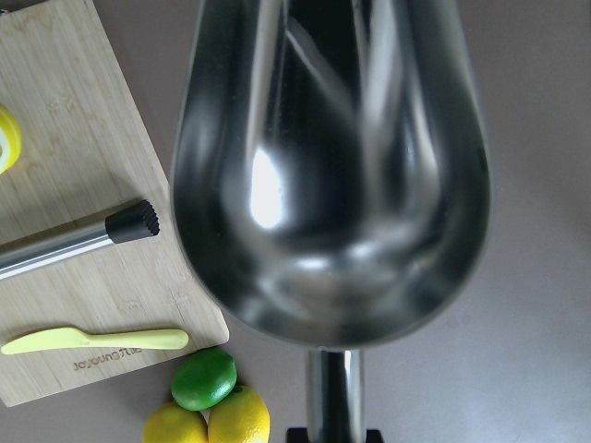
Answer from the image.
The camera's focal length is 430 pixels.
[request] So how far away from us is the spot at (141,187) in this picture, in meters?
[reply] That's 0.369 m.
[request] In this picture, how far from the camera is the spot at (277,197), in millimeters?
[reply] 142 mm.
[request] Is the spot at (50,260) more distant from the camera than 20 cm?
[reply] yes
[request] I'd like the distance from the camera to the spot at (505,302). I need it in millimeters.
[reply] Its depth is about 463 mm.
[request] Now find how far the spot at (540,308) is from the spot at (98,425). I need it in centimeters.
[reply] Just about 50.3 cm.
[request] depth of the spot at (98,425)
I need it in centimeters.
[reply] Close to 46.8 cm.
